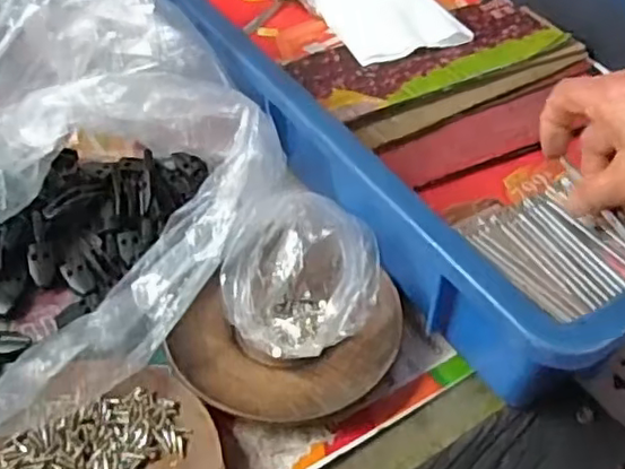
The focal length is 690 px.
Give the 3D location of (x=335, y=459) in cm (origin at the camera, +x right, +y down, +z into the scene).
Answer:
(1.1, 10.1, 31.0)

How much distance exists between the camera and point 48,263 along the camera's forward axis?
370 mm

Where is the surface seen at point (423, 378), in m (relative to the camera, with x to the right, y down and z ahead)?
(0.055, 0.070, 0.337)

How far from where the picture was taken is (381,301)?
1.165ft

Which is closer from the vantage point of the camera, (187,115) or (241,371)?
(241,371)

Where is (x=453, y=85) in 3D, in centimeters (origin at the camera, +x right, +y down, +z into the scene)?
(9.6, -10.0, 46.0)

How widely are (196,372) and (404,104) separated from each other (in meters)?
0.222

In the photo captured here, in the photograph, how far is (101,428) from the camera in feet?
1.022

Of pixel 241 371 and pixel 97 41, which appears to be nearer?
pixel 241 371

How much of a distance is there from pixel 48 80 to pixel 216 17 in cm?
10.1

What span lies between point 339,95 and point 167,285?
7.04 inches

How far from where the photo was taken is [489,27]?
510mm

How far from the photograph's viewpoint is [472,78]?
465 mm

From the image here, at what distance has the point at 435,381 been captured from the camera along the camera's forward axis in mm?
339

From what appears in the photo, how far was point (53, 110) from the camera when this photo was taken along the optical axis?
361mm

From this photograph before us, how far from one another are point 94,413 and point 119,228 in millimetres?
113

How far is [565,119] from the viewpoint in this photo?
38.0 cm

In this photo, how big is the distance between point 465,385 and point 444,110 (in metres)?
0.196

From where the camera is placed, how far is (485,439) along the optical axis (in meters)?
0.312

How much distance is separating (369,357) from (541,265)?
0.112 meters
